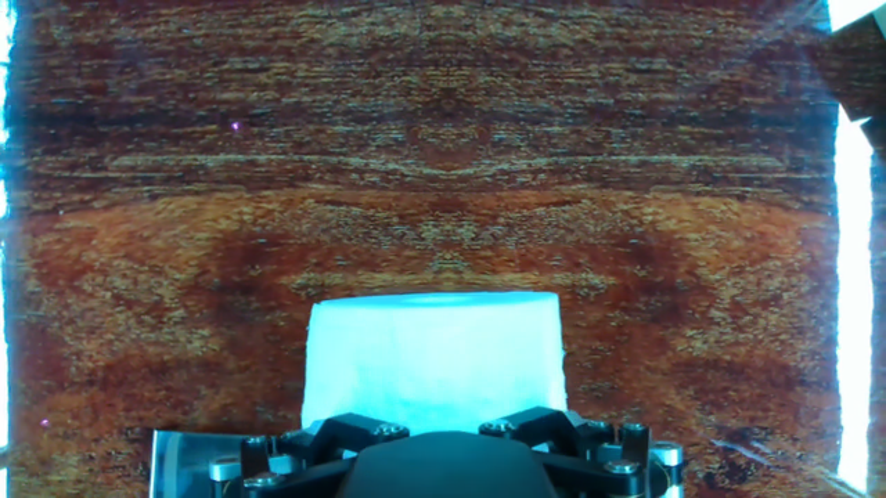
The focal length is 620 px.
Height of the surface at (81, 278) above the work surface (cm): 0.0
